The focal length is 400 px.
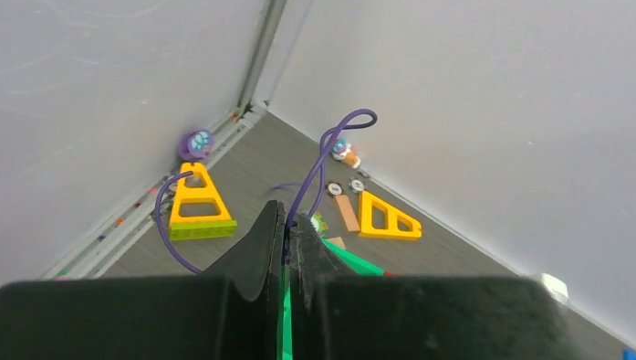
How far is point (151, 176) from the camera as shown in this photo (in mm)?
648

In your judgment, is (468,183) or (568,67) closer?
(568,67)

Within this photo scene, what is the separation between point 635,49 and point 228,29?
1.840 feet

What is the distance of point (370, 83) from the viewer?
711 mm

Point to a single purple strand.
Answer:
(319, 157)

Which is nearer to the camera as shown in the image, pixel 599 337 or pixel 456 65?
pixel 456 65

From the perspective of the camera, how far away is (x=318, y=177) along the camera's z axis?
0.754m

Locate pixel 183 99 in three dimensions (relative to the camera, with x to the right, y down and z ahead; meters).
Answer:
(-0.205, -0.123, 0.587)

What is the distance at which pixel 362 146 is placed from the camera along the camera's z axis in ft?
2.619

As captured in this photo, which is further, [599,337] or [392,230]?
[599,337]

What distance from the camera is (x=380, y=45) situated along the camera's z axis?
26.11 inches

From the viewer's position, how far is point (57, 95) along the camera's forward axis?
34.4 centimetres

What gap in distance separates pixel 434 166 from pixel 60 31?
636mm

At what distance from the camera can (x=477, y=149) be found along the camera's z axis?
70.9 centimetres

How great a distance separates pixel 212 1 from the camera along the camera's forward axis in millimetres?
493

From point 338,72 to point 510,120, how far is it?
30.1cm

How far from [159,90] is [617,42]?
61.5 centimetres

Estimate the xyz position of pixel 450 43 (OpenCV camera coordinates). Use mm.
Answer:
(205, -213, 620)
